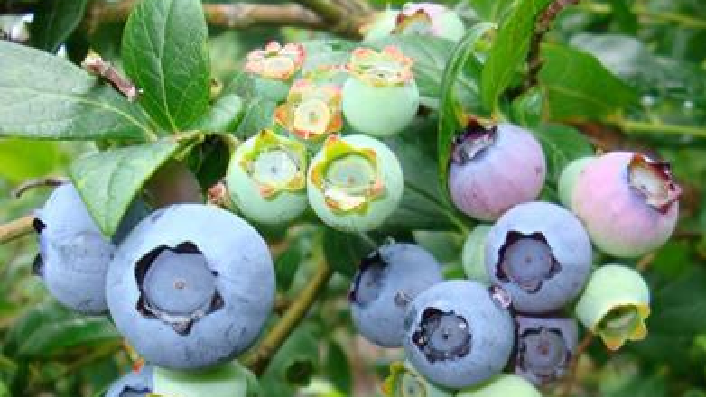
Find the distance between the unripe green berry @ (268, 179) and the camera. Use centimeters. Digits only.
16.2
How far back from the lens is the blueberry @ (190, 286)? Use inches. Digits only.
6.0
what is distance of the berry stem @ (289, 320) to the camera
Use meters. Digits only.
0.206
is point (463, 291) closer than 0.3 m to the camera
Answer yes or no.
Yes.
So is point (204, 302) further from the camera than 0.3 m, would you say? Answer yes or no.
No.
